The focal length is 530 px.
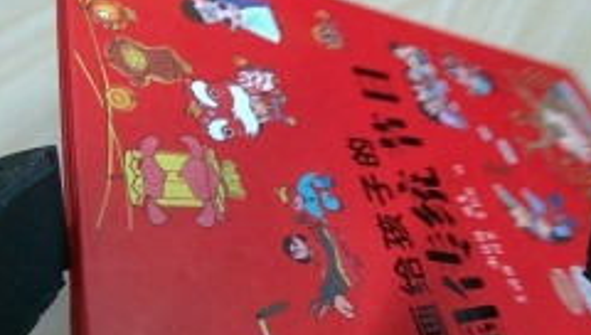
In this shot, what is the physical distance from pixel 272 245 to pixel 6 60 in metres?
0.159

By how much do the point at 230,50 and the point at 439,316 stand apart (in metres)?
0.074

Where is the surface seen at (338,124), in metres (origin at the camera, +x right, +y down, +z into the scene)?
(0.011, -0.011, 0.132)

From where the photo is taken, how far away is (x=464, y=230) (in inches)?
5.24

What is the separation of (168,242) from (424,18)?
222 mm

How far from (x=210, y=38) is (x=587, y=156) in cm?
15.1

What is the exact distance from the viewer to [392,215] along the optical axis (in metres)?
0.120

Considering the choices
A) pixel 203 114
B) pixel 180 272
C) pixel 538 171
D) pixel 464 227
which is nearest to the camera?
pixel 180 272

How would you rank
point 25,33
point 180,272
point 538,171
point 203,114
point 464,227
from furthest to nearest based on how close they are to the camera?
point 25,33 → point 538,171 → point 464,227 → point 203,114 → point 180,272

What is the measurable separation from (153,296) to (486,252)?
85mm

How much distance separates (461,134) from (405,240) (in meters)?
0.062

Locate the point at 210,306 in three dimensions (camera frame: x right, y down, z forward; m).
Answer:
(-0.013, 0.022, 0.085)

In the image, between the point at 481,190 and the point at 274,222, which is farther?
the point at 481,190

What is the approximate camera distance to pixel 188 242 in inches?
3.49

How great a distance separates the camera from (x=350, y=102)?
14.3 centimetres

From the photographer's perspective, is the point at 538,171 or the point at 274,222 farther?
the point at 538,171

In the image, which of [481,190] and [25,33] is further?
[25,33]

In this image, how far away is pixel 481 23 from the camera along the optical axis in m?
0.280

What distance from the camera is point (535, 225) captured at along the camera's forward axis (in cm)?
15.6

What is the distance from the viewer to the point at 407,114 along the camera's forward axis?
0.156 m

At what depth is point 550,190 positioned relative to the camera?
173mm

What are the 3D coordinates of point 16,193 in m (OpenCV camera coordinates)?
(-0.037, 0.003, 0.069)

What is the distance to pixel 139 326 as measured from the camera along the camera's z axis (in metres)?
0.077
